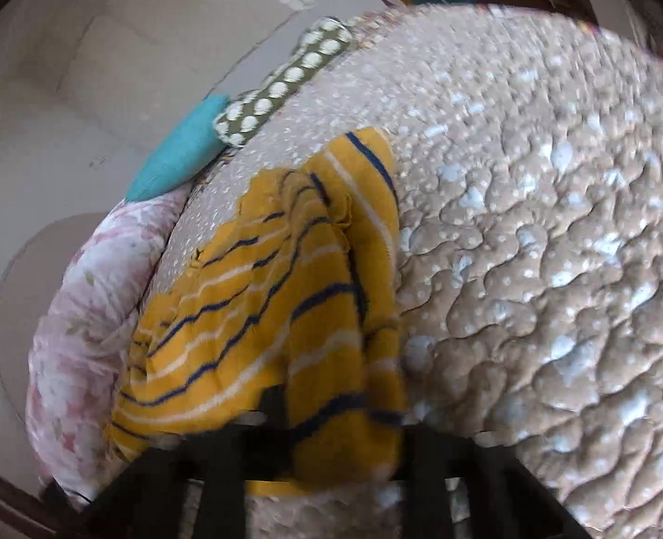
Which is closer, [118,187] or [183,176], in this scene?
[183,176]

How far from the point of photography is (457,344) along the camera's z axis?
0.324ft

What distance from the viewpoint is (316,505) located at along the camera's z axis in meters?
0.093

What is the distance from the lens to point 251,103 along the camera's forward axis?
0.569 meters

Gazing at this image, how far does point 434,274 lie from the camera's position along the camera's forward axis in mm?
122

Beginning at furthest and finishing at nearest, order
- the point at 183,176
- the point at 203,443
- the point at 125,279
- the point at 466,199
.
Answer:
1. the point at 183,176
2. the point at 125,279
3. the point at 466,199
4. the point at 203,443

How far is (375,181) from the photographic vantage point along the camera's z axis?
0.154 m

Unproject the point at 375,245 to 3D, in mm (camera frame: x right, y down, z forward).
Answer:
(20, -11, 128)

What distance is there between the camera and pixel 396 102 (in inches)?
9.18

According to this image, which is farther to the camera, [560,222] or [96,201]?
[96,201]

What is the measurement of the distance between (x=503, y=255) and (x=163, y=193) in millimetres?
913

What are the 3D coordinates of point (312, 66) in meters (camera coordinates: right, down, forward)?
(-0.038, -0.466, 0.529)

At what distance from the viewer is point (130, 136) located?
1705mm

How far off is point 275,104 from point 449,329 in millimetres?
648

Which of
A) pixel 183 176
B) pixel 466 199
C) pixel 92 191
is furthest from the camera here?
pixel 92 191

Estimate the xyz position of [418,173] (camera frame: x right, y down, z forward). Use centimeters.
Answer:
(5.3, -5.9, 16.1)

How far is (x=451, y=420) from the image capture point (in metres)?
0.084

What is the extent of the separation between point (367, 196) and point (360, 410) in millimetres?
110

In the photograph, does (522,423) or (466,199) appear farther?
(466,199)

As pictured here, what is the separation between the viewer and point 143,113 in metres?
1.606

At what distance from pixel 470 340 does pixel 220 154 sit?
101.2cm

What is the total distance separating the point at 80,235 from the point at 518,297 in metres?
1.950

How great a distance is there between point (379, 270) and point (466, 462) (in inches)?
3.26
